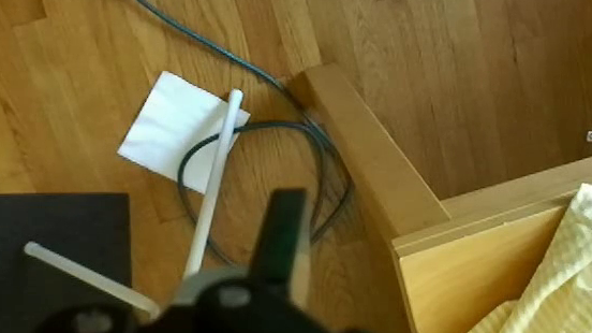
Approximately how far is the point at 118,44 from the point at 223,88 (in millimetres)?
179

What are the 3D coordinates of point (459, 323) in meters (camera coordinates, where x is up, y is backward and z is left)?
(-0.132, -0.662, -0.139)

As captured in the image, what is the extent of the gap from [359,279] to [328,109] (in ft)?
1.566

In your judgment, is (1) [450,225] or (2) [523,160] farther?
(2) [523,160]

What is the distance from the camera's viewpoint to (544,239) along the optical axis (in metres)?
0.644

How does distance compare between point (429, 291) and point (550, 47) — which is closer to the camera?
point (429, 291)

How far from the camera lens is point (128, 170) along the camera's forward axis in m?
1.352

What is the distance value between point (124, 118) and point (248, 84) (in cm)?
20.8

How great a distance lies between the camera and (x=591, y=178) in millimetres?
655

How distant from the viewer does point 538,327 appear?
2.001ft

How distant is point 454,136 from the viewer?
1399 mm

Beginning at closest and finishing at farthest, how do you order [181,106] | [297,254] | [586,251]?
[297,254] → [586,251] → [181,106]

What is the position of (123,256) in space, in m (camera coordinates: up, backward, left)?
(-0.152, -1.405, 0.292)

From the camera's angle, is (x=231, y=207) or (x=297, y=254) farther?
(x=231, y=207)

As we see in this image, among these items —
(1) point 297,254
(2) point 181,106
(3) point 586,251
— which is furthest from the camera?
(2) point 181,106

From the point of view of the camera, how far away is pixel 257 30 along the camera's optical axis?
4.254 feet

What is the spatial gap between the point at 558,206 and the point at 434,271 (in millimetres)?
116

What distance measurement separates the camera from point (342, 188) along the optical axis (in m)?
1.393

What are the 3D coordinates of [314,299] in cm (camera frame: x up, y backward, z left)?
(-24.2, -146.5, -3.8)

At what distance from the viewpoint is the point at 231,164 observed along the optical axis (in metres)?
1.362

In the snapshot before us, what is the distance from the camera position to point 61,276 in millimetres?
1409

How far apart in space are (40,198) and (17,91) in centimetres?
18.2

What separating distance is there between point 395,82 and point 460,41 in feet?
0.442
